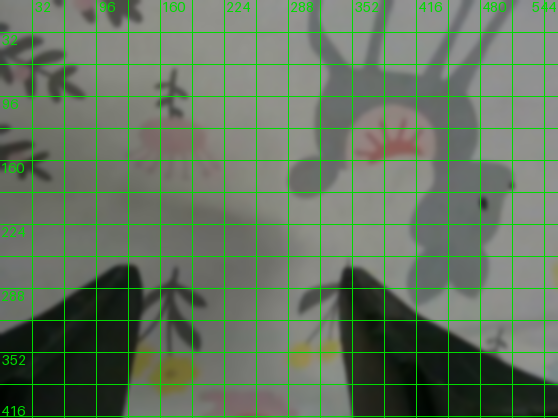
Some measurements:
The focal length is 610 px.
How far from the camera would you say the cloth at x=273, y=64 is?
170 millimetres
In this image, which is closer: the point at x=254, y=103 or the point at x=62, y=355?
the point at x=62, y=355
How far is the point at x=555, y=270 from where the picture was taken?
212 millimetres
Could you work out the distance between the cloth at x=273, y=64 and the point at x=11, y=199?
82 millimetres
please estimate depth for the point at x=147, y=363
188 millimetres
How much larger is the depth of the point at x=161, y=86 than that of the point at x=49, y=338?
68 millimetres
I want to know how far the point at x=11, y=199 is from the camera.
165 millimetres
